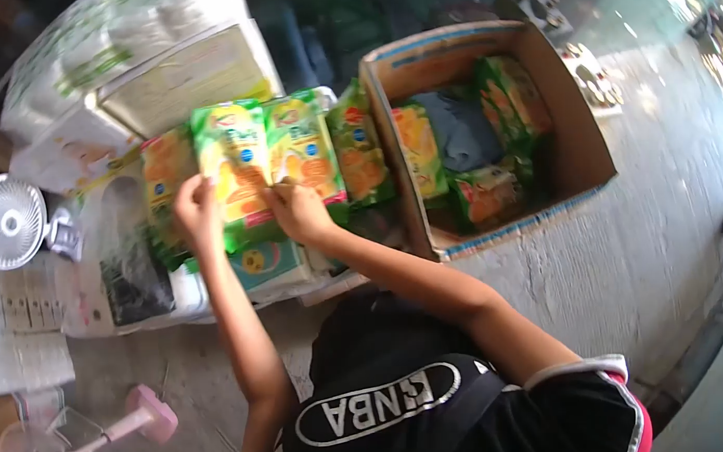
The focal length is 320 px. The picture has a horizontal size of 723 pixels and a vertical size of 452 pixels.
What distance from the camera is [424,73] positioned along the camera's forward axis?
641 millimetres

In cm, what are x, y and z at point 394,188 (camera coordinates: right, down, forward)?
(5.8, -6.5, 55.4)

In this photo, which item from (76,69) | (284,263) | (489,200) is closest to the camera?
(76,69)

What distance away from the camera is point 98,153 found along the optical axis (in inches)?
15.90

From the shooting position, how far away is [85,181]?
45.9 cm

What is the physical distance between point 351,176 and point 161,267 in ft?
1.176

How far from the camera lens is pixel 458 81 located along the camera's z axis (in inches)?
28.62

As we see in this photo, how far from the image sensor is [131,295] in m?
0.454

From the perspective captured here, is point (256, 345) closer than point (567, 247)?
Yes

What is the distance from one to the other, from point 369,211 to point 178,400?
1.451 metres

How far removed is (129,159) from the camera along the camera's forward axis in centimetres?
47.7

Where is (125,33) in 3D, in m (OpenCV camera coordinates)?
(-0.287, -0.238, 0.261)

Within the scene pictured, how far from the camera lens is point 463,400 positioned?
20.1 cm

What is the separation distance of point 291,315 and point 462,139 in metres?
0.963

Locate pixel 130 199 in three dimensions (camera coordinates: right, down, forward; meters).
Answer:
(-0.435, -0.046, 0.490)

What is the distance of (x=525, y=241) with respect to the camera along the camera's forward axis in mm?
1392

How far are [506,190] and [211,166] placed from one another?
60.7cm

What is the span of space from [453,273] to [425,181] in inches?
13.20

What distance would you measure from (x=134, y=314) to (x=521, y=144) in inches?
34.85

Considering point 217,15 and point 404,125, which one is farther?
point 404,125

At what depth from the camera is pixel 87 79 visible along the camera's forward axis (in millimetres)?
281

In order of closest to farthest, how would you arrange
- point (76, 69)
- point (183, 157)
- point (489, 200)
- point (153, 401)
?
1. point (76, 69)
2. point (183, 157)
3. point (489, 200)
4. point (153, 401)

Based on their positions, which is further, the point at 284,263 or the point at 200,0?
the point at 284,263
